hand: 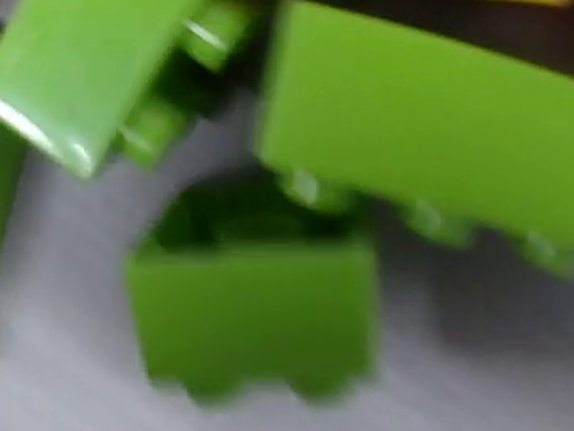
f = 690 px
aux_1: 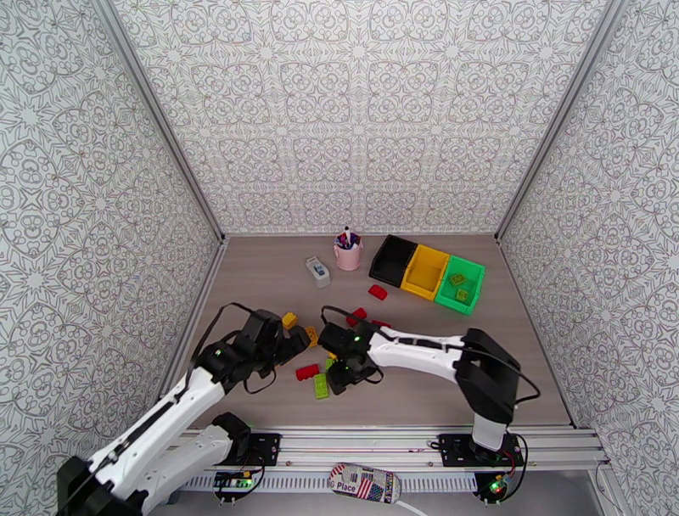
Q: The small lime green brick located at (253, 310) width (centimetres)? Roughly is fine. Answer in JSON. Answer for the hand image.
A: {"estimate_cm": 3}
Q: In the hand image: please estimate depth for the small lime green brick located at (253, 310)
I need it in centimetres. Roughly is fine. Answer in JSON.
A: {"estimate_cm": 8}
